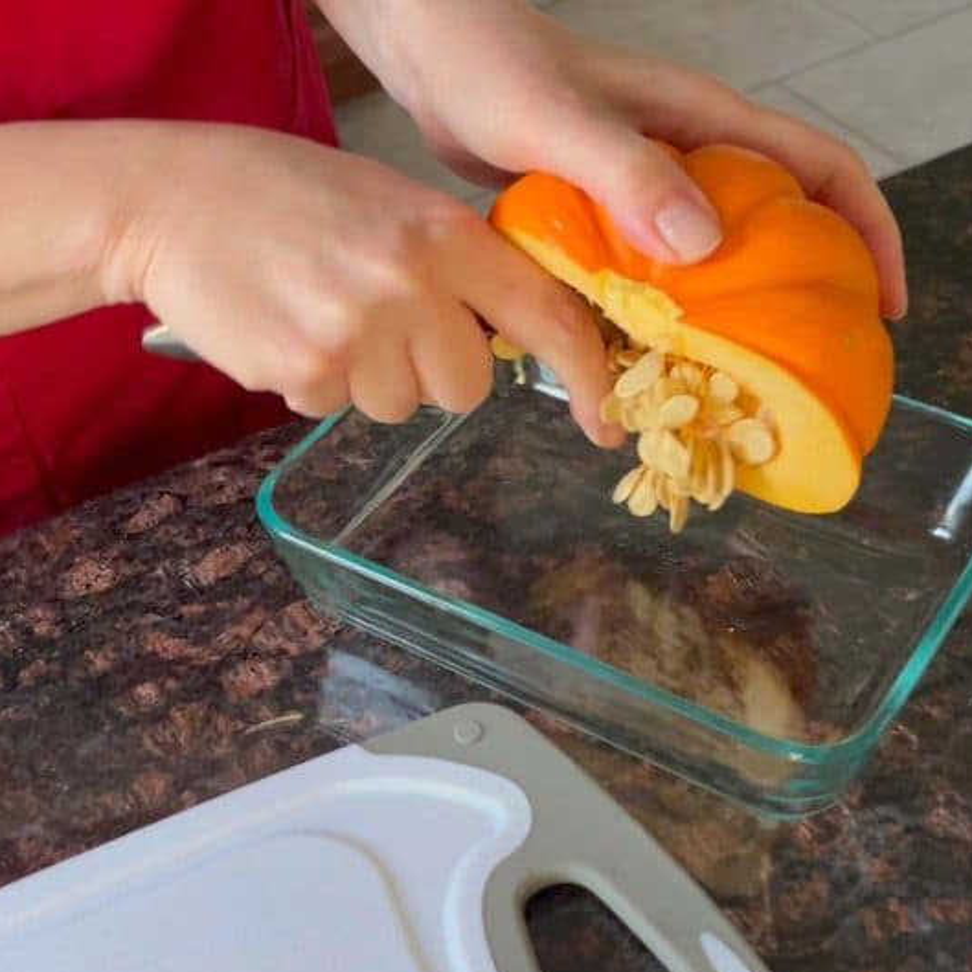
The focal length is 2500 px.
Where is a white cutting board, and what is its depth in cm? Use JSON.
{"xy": [285, 934], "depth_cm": 64.4}
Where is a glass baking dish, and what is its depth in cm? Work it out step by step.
Pixel: (644, 599)
Opposite edges: (263, 519), (950, 621)
Apparent size = √((950 − 263)² + (621 − 519)²) = 695 px
Physical size ≈ 20.5 cm
Depth = focal length × physical size / apparent size = 2500 × 20.5 / 695 = 73.7 cm
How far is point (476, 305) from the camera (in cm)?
67.2
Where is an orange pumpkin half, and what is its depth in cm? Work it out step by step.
Pixel: (741, 313)
Opposite edges: (526, 177), (881, 427)
Apparent size = √((881 − 526)² + (427 − 177)²) = 434 px
Physical size ≈ 11.6 cm
Depth = focal length × physical size / apparent size = 2500 × 11.6 / 434 = 66.8 cm
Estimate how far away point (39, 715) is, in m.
0.716
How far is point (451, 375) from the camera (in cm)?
68.2
